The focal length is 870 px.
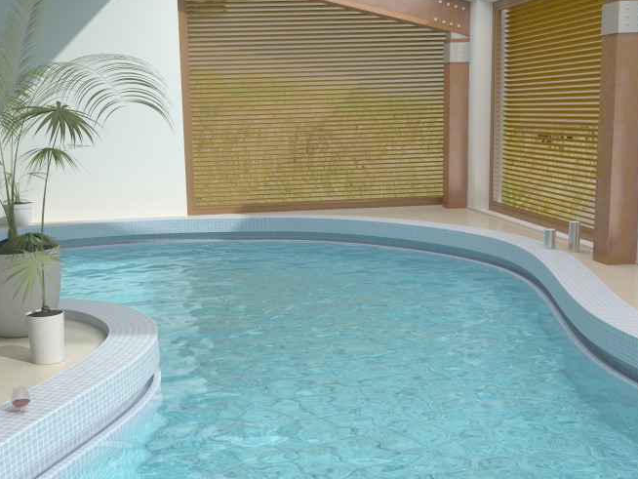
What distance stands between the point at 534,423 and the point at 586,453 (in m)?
0.47

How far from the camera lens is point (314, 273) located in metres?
9.87

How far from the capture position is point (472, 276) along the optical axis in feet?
31.3

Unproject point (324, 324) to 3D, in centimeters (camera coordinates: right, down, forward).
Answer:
(4, 74, 754)

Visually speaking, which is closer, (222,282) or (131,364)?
(131,364)

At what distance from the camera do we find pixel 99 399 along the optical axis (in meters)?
4.88

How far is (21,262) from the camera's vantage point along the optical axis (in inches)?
205

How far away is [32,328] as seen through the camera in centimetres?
551

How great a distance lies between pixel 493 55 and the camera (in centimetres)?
1289

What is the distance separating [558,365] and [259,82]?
842 centimetres

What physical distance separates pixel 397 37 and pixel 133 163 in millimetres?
4577

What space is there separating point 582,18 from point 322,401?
7.09 metres

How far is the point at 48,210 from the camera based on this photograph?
42.1 ft

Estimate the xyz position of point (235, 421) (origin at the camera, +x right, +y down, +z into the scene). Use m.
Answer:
(-0.51, 1.11, 5.20)

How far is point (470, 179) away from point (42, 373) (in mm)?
9131

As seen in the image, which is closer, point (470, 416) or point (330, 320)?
point (470, 416)

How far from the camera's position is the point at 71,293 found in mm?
9031

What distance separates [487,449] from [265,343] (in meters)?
2.58

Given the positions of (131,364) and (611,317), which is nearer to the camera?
(131,364)

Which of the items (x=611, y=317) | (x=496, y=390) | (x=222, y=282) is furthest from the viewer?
(x=222, y=282)

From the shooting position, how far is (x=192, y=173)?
1328cm

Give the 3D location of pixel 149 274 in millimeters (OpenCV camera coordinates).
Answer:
(-1975, 409, 9986)

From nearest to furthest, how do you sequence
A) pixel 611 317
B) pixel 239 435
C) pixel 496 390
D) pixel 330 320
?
pixel 239 435 → pixel 496 390 → pixel 611 317 → pixel 330 320
